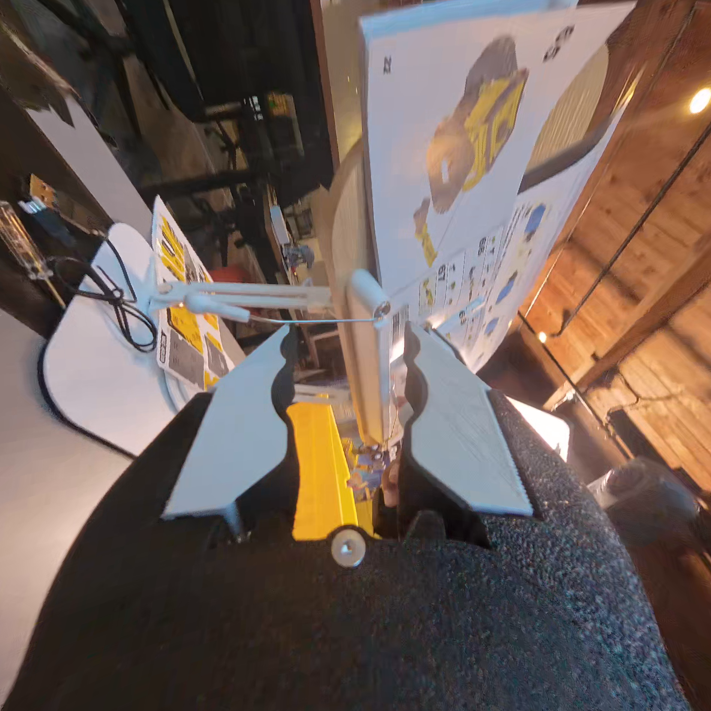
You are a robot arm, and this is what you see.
how far is it the point at (709, 605) to the point at (119, 328)
Use m.
Around 4.24 metres.

How much is the distance from the point at (200, 30) to the point at (638, 208)? Use m.
About 3.17 metres apart.

distance from the point at (92, 331) to the point at (73, 387)? Use m.
It comes to 0.04 metres.

When you look at this picture and think about how far things are from the camera, which would you say is nearer, the point at (119, 328) or the point at (200, 30)?
Pretty sure it's the point at (119, 328).

Range to the point at (73, 387)? Use m.
About 0.15 metres.

